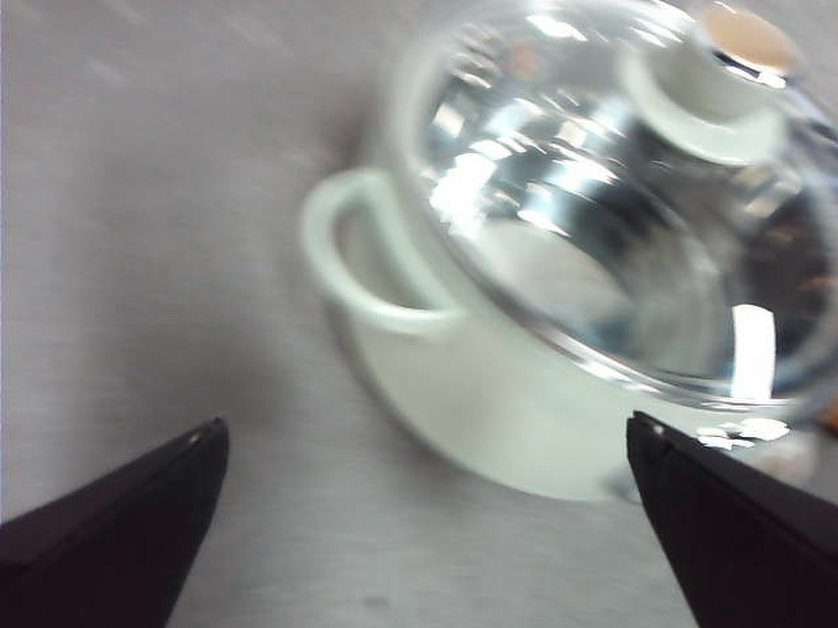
**Question:** If someone accidentally deleted half the image and the lid @ x=623, y=242 survived, which half went, left or right?
**Answer:** left

**Question:** Which side of the gripper, from the camera's view, would an incorrect description put the lid @ x=623, y=242 on, right or left?
**Answer:** left

